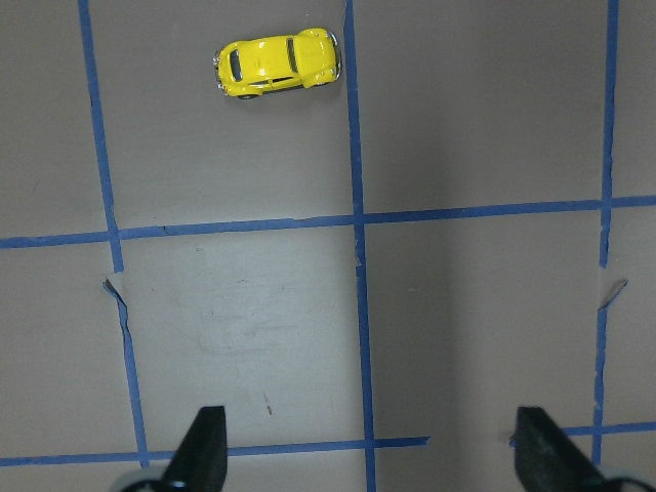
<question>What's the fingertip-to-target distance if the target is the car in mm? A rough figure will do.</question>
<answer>338 millimetres</answer>
